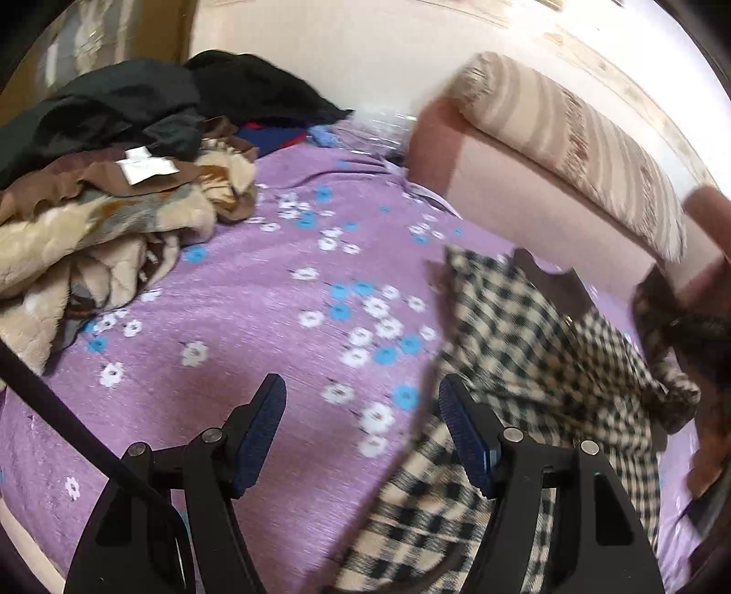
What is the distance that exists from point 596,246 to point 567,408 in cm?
46.1

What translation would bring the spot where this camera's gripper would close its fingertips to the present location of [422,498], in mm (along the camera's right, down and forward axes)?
(39, 93, 21)

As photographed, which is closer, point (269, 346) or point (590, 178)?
point (269, 346)

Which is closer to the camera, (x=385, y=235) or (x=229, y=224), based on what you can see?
(x=229, y=224)

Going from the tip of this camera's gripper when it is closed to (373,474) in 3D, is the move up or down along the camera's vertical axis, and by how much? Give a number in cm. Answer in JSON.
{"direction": "down", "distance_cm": 8.3}

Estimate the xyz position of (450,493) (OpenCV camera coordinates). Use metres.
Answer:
(0.059, 0.128, 0.154)

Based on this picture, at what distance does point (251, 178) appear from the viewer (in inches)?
13.44

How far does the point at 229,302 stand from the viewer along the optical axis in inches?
9.39

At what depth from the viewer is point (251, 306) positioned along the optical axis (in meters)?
0.24

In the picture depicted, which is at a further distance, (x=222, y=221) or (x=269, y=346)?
(x=222, y=221)

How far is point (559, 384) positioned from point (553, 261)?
0.38 meters

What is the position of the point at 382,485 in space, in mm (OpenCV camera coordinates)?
(13, 125, 167)

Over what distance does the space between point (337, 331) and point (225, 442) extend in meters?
0.18

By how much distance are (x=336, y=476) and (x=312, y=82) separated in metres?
0.94

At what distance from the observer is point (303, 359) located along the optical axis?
0.729ft

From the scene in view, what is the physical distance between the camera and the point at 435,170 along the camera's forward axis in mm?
497

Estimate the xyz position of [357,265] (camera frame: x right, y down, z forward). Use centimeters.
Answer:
(-0.7, -4.6, 31.7)

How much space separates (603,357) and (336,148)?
1.989ft

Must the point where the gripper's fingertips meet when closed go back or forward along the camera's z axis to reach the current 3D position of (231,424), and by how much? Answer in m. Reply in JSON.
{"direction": "back", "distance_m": 0.053}

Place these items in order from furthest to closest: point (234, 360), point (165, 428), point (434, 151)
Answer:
1. point (434, 151)
2. point (234, 360)
3. point (165, 428)

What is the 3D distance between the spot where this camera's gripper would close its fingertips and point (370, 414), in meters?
0.09

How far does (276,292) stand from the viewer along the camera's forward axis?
0.855 feet

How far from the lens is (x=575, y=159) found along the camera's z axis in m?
0.38

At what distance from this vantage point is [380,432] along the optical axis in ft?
0.64

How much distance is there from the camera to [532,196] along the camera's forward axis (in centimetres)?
46.1

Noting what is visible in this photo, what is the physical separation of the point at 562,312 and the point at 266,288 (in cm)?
39.6

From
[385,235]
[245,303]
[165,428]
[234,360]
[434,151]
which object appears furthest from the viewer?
[434,151]
